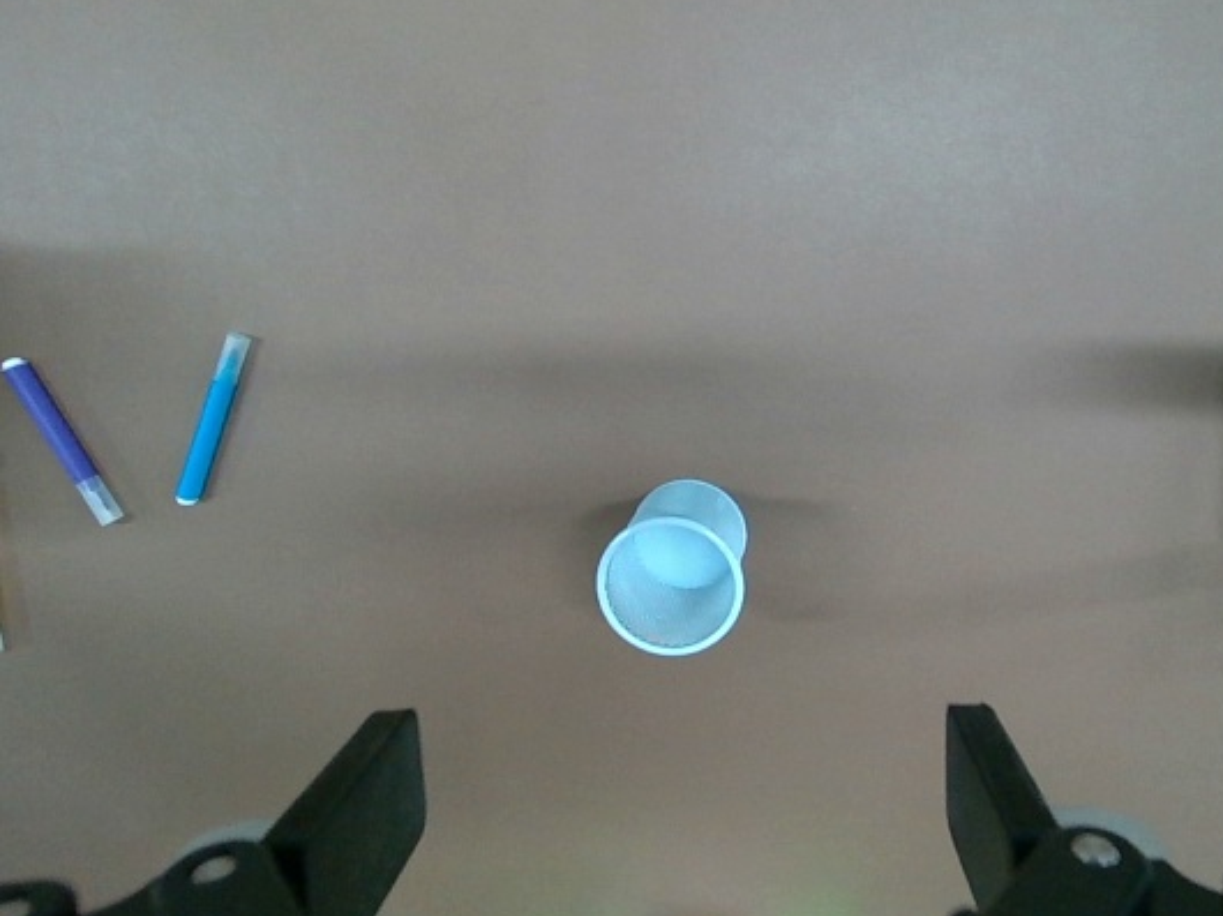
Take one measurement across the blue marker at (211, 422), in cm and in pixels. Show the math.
Actual span ≈ 13.1 cm
Edge pixels: (186, 503), (240, 334)
Span in the image = sqrt((240 - 186)^2 + (503 - 334)^2) = 177 px
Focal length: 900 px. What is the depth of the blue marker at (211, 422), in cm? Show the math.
Depth = focal length * actual span / span in the image = 900 * 13.1 / 177 = 66.6 cm
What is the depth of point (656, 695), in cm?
66.3
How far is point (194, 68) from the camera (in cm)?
59.0
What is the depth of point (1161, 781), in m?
0.659
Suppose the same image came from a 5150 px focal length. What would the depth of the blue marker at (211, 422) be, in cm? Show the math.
Depth = focal length * actual span / span in the image = 5150 * 13.1 / 177 = 381.2 cm
